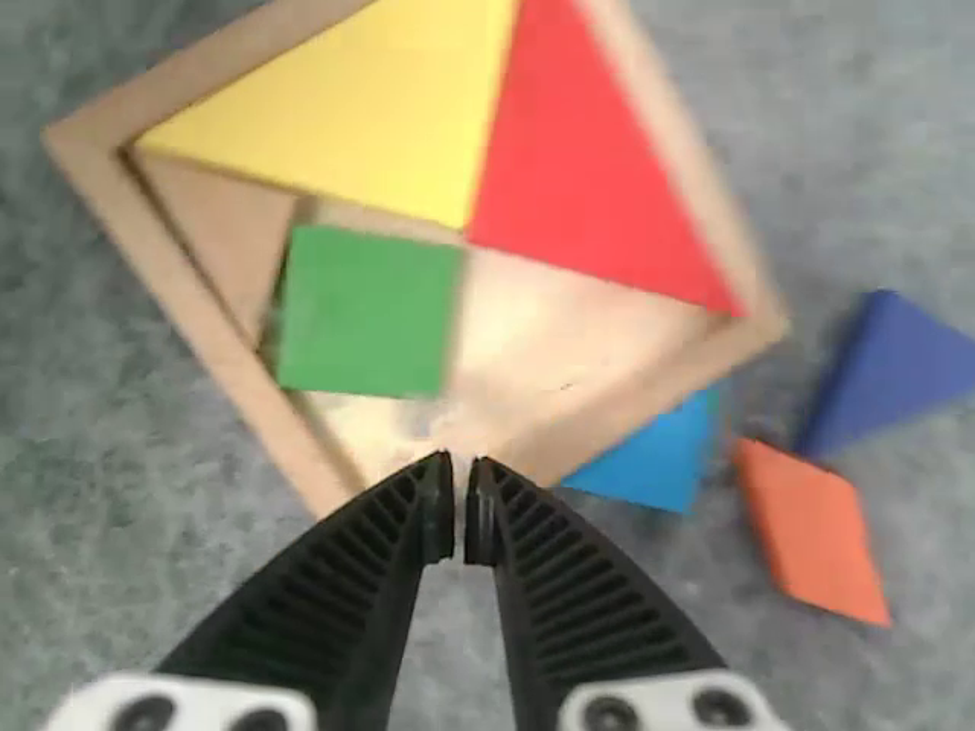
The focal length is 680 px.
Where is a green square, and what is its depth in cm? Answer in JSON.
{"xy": [366, 311], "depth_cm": 15.2}
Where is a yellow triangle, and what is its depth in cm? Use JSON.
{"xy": [366, 107], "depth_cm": 14.6}
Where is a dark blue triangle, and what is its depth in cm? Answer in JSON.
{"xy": [899, 367], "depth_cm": 17.5}
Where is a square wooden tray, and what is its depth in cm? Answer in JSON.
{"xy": [110, 174], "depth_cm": 14.0}
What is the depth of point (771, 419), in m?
0.183
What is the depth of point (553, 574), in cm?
10.0
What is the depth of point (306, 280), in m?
0.149
